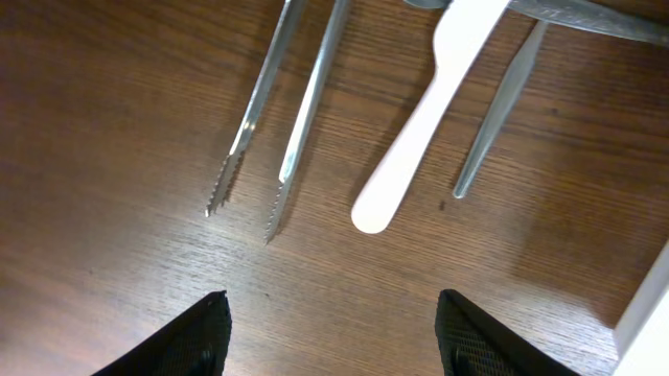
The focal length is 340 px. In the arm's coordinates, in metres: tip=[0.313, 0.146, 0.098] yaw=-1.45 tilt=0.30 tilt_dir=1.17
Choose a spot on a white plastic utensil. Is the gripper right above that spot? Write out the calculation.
White plastic utensil: at (470, 17)
Spot straight below the gripper: (383, 193)
Error right in the image: about 0.037 m
Error up in the image: about 0.090 m
Image right, in the arm's axes = (cos(yaw), sin(yaw)) = (cos(-1.45), sin(-1.45)) = (0.121, -0.993)
Image up, in the arm's axes = (-sin(yaw), cos(yaw)) = (0.993, 0.121)
Move = error right * image right + error up * image up = 0.037 * (0.121, -0.993) + 0.090 * (0.993, 0.121) = (0.094, -0.026) m
Goal = tip + move = (0.313, 0.146) + (0.094, -0.026) = (0.407, 0.120) m
Distance to move = sqrt(0.094^2 + (-0.026)^2) = 0.098 m
Lined up (within 0.02 m)? 0.098 >= 0.02, so no
